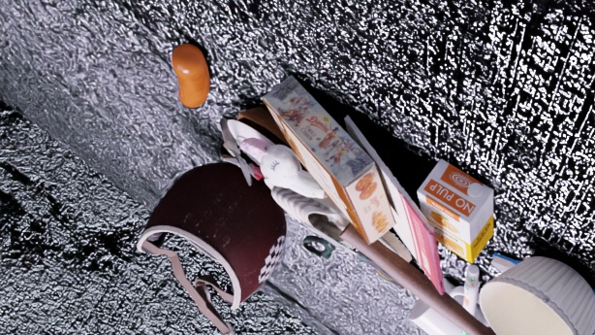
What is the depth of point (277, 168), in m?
1.052
